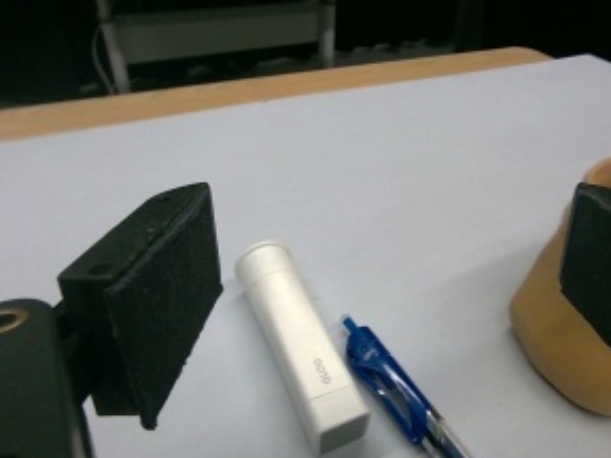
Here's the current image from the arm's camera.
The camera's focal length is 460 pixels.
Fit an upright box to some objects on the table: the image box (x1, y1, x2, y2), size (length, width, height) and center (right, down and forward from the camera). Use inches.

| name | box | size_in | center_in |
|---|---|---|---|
| white rectangular stick device | [235, 242, 369, 454] | [3.5, 0.9, 0.9] | [-0.2, 1.7, 7.2] |

